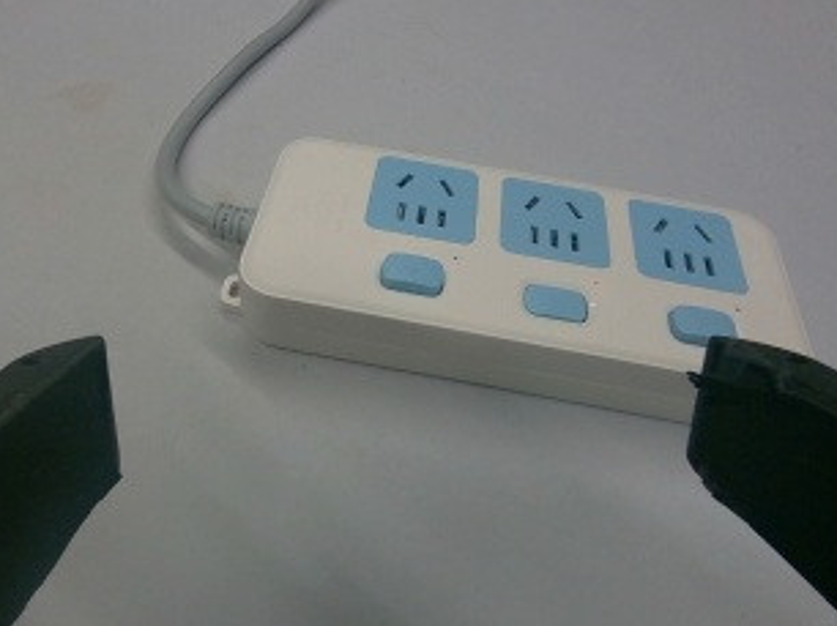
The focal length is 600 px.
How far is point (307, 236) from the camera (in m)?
0.18
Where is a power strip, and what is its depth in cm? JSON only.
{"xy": [493, 277], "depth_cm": 17.6}
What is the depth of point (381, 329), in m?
0.17
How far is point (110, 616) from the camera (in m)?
0.14
